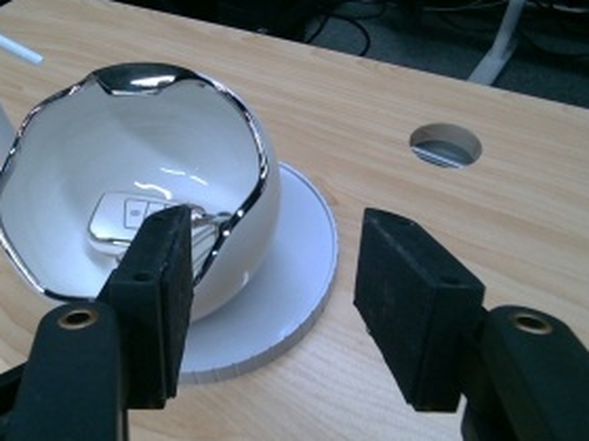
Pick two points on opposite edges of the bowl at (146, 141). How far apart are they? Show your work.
Actual span ≈ 13.7 cm
Edges: (2, 165), (279, 207)
Span in the image = √((279 − 2)² + (207 − 165)²) = 280 px
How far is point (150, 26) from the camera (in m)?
0.492
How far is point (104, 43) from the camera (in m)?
0.480
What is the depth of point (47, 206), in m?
0.251
